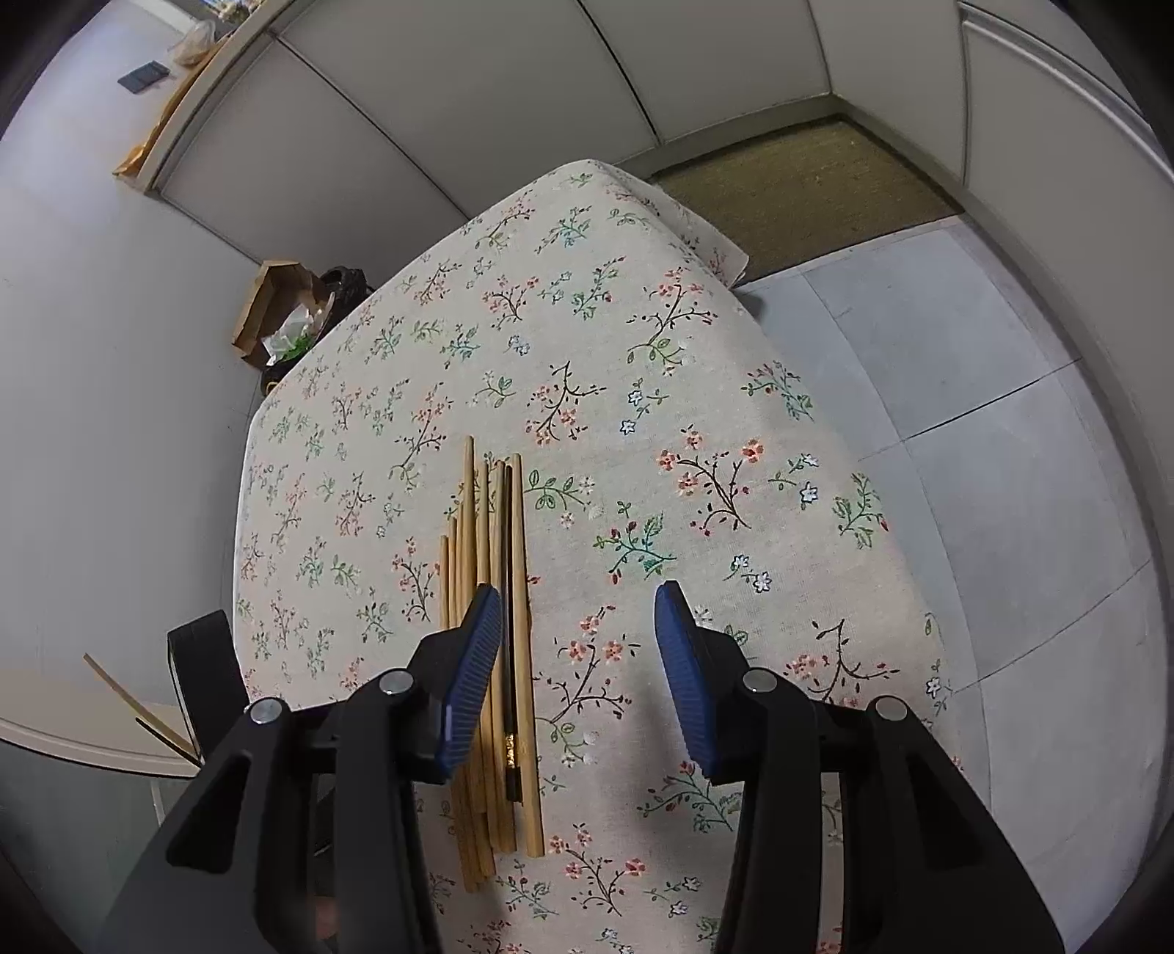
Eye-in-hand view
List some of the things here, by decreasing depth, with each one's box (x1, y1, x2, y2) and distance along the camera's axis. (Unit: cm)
1. brown floor mat: [654, 120, 960, 279], 60.8 cm
2. floral tablecloth: [234, 161, 952, 954], 28.3 cm
3. wooden chopstick: [440, 520, 479, 892], 21.5 cm
4. wooden chopstick: [511, 454, 545, 857], 21.1 cm
5. wooden chopstick: [489, 461, 517, 853], 19.4 cm

